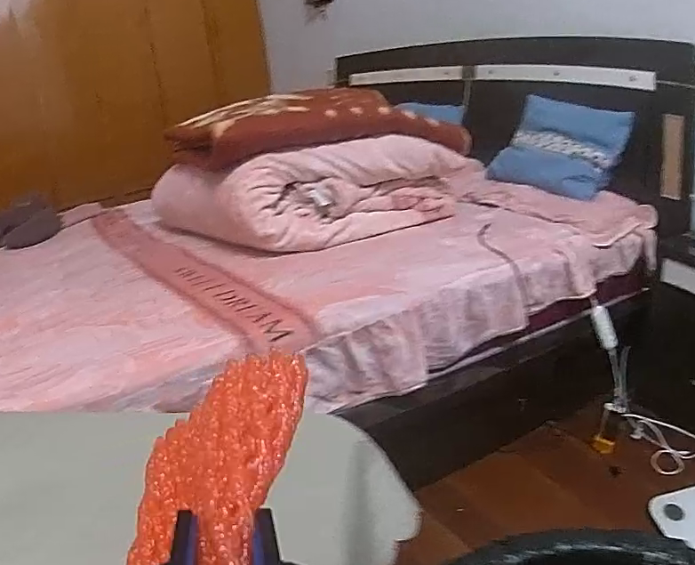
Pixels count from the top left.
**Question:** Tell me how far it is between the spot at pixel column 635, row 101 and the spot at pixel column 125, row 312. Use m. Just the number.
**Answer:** 1.6

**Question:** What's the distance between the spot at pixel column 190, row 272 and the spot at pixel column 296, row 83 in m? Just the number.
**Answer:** 2.5

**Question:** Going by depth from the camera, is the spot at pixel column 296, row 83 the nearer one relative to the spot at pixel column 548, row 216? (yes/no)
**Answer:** No.

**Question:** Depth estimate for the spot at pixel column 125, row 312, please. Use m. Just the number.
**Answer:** 0.9

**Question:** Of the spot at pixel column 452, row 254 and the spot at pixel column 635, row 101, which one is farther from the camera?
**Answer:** spot at pixel column 635, row 101

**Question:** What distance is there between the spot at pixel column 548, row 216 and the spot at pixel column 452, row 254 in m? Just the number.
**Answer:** 0.4

